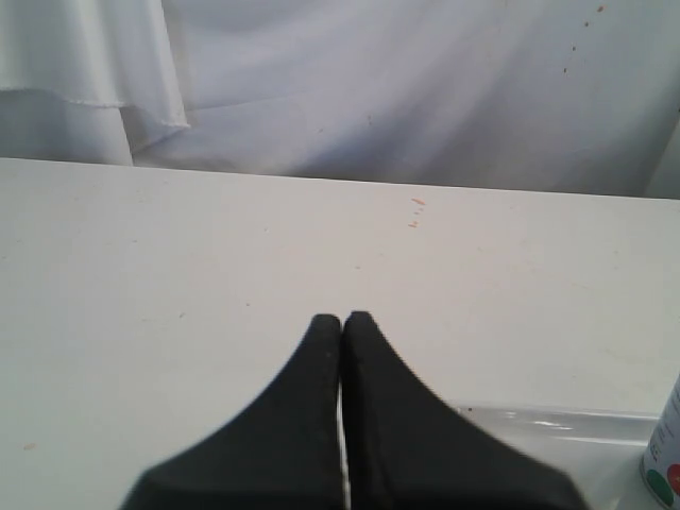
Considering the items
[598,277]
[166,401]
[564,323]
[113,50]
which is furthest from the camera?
[113,50]

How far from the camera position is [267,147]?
33.63 inches

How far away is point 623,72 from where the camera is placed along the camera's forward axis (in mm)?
750

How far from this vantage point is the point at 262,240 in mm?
556

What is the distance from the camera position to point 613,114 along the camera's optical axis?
77.7 centimetres

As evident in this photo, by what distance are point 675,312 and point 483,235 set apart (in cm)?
19.0

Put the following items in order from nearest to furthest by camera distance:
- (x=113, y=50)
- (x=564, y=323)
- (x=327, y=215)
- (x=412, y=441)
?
(x=412, y=441) → (x=564, y=323) → (x=327, y=215) → (x=113, y=50)

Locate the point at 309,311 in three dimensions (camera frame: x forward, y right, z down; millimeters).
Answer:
(452, -25, 69)

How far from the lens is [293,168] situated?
86.2 centimetres

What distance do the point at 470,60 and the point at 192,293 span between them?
52.9 cm

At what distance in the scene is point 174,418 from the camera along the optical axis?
348 millimetres

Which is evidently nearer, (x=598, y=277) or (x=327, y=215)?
(x=598, y=277)

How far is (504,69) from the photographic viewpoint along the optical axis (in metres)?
0.764

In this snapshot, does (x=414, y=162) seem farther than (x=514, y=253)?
Yes

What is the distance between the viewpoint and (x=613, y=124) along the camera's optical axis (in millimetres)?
784

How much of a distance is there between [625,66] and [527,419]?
1.964ft

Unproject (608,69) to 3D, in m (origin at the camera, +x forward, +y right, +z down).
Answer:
(0.751, 0.384, -0.230)

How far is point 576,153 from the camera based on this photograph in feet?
2.658

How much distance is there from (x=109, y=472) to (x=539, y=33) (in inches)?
28.67

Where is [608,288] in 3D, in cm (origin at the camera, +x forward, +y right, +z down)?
(50.0, 25.6, 5.4)

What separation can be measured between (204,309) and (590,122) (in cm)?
63.7

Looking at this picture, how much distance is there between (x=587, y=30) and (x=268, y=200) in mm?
500

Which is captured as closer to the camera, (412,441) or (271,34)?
(412,441)
